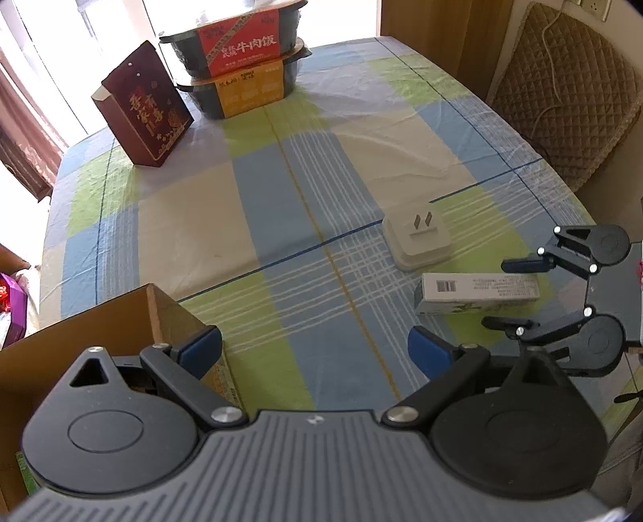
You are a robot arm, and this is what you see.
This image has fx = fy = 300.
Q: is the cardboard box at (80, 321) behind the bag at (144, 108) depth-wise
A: No.
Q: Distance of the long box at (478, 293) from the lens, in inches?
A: 9.3 inches.
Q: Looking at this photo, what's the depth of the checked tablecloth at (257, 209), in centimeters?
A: 34.2 centimeters.
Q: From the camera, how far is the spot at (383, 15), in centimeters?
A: 51.1 centimeters.
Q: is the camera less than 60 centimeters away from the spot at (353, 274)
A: Yes.
